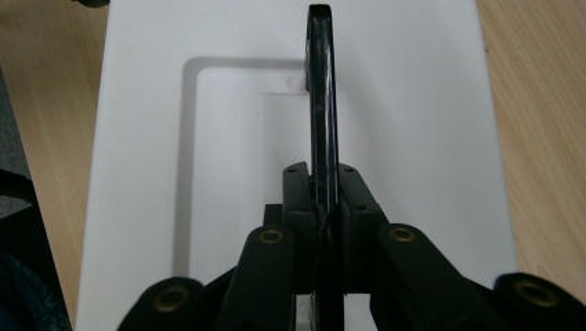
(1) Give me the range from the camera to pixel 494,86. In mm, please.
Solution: That's 295 mm.
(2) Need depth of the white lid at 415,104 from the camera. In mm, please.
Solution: I'd say 176 mm.
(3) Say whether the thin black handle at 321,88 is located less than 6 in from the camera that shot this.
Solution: Yes
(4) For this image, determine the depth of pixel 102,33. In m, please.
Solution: That's 0.326 m.
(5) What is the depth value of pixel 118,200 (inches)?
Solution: It's roughly 6.0 in from the lens.
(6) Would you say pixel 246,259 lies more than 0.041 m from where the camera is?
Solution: Yes
